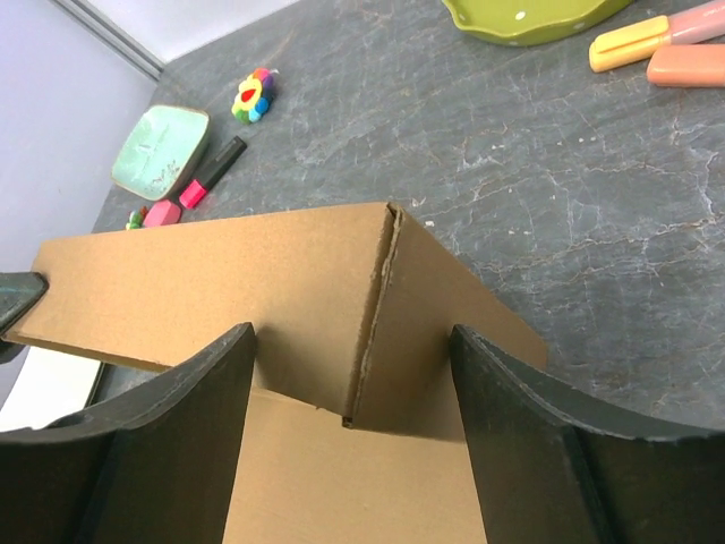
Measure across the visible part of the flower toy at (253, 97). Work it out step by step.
Real size ≈ 6.9 cm
Edges: (245, 123), (264, 68)
Size in pixels = sqrt((264 - 245)^2 + (123 - 68)^2) = 58 px
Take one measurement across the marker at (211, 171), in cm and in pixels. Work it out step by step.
Real size ≈ 10.5 cm
Edges: (183, 204), (241, 138)
Size in pixels = sqrt((241 - 183)^2 + (204 - 138)^2) = 88 px
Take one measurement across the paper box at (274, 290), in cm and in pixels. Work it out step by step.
Real size ≈ 28.7 cm
Edges: (63, 238), (545, 358)
Size in pixels = sqrt((545 - 63)^2 + (358 - 238)^2) = 497 px
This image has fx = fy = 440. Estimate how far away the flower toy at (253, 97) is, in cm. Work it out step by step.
Distance = focal length * real size / size in pixels = 440 * 6.9 / 58 = 52.3 cm
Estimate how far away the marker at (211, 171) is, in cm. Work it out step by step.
Distance = focal length * real size / size in pixels = 440 * 10.5 / 88 = 52.5 cm
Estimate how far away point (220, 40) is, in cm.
69.5
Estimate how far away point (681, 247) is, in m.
0.24
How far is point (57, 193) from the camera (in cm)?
71.1
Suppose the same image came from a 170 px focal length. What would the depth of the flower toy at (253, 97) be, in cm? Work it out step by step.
Distance = focal length * real size / size in pixels = 170 * 6.9 / 58 = 20.2 cm
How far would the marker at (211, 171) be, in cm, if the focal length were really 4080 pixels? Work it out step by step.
Distance = focal length * real size / size in pixels = 4080 * 10.5 / 88 = 486.8 cm
